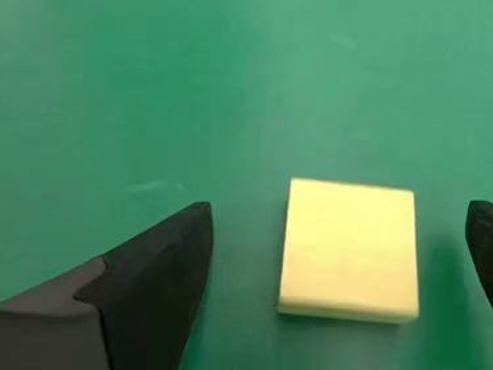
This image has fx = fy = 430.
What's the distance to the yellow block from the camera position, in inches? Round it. 4
